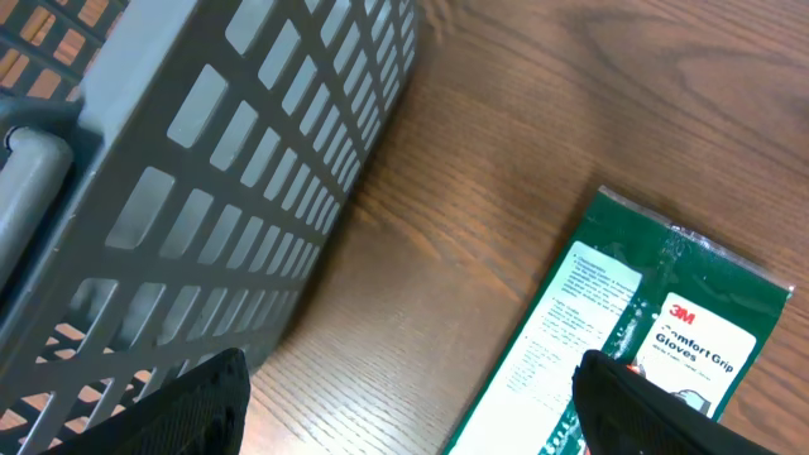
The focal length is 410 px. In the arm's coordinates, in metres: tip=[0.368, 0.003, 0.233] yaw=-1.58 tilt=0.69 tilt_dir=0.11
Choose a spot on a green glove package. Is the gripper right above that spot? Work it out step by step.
Green glove package: at (652, 297)
Going straight down, the gripper lands at: (434, 339)
Offset right in the picture ≈ 0.152 m
Offset up in the picture ≈ 0.030 m
Picture right, in the arm's axes = (cos(yaw), sin(yaw)) = (cos(-1.58), sin(-1.58)) = (-0.009, -1.000)
Picture up, in the arm's axes = (-sin(yaw), cos(yaw)) = (1.000, -0.009)
Move = offset right · picture right + offset up · picture up = 0.152 · (-0.009, -1.000) + 0.030 · (1.000, -0.009) = (0.029, -0.152) m
Target = tip + move = (0.368, 0.003) + (0.029, -0.152) = (0.397, -0.149) m
Distance to move = √(0.029² + (-0.152)²) = 0.155 m
Lined up (within 0.02 m)? 0.155 ≥ 0.02, so no
